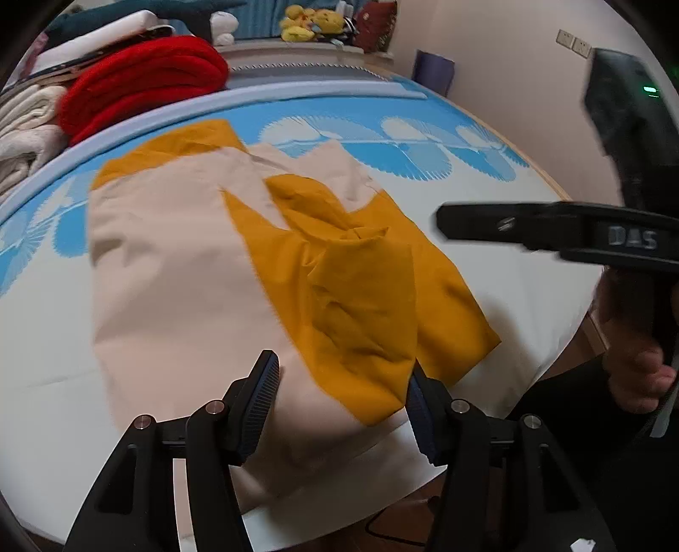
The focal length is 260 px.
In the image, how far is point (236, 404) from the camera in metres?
0.081

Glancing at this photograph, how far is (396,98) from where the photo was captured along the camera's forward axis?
0.797 metres

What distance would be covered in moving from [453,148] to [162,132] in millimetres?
771

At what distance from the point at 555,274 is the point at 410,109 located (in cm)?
72.1

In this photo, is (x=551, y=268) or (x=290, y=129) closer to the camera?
(x=551, y=268)

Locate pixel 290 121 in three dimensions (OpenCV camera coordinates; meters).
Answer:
(-0.113, -0.402, 0.530)

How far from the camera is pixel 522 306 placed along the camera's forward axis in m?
0.336

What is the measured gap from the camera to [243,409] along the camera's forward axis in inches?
3.11

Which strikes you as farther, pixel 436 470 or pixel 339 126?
pixel 339 126

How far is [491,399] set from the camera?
9.39 inches

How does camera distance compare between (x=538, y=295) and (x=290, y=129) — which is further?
(x=290, y=129)

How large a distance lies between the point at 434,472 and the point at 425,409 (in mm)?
179

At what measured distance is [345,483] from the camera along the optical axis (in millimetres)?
178

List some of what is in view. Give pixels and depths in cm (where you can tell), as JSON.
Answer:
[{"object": "beige-and-mustard garment", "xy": [255, 263]}, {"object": "bed", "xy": [531, 276], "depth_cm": 38.2}]

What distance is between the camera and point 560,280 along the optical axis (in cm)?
40.3

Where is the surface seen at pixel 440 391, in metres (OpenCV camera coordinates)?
(0.039, 0.039, 0.090)

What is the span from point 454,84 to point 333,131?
3.690 feet

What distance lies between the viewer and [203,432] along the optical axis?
63 millimetres
